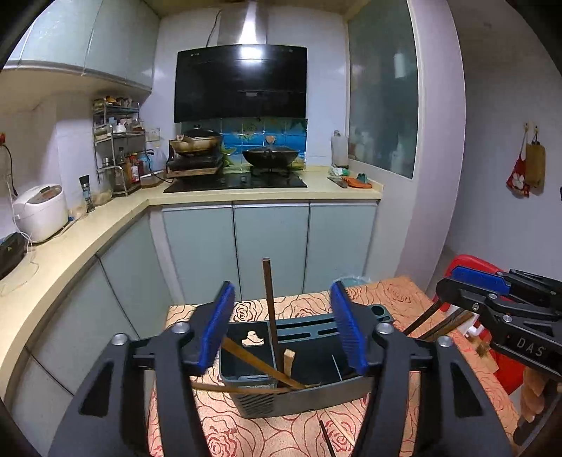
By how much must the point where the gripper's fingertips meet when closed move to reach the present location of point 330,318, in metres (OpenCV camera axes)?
(0.061, 0.068, 0.112)

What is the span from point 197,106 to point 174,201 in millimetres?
668

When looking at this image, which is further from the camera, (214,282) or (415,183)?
(214,282)

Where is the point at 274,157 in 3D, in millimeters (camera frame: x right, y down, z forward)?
(-33, -386, 1061)

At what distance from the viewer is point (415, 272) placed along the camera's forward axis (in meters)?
0.951

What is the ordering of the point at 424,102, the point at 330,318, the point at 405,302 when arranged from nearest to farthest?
the point at 330,318 < the point at 405,302 < the point at 424,102

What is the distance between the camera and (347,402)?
260mm

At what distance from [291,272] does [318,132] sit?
96.7cm

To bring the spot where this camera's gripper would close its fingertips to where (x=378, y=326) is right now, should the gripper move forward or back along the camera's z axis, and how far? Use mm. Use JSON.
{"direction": "back", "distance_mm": 54}

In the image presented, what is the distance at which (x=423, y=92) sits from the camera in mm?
586

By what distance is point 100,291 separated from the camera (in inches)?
20.29

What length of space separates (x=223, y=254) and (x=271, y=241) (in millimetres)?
256

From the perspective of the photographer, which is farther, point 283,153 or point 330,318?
point 283,153

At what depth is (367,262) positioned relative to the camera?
1216 mm

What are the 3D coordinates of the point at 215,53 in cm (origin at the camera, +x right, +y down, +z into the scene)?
(-40.5, -112.4, 96.3)

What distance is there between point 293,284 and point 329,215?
1.483 feet

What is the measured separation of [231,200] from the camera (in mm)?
976

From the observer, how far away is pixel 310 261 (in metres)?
1.169

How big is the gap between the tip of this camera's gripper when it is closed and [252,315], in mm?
354

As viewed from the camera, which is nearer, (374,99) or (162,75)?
(374,99)

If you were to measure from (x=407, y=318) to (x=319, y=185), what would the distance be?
833 mm

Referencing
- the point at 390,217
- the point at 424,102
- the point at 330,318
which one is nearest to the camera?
the point at 330,318

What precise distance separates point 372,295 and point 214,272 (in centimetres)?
86.7

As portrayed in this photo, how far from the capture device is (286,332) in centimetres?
22.3

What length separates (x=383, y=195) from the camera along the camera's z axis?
1.026 meters

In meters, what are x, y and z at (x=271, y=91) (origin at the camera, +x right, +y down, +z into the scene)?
(-0.055, -0.881, 1.138)

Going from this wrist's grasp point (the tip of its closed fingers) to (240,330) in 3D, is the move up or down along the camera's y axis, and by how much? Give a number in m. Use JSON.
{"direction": "down", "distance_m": 0.080}
